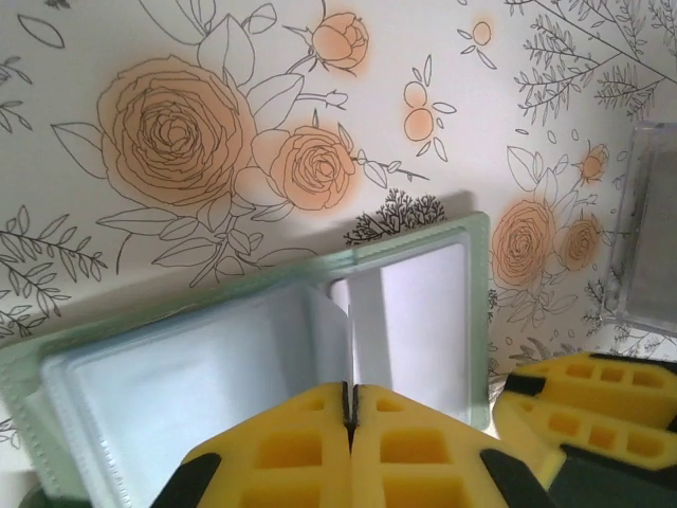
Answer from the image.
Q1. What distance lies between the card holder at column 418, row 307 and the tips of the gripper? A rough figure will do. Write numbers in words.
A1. Three inches.

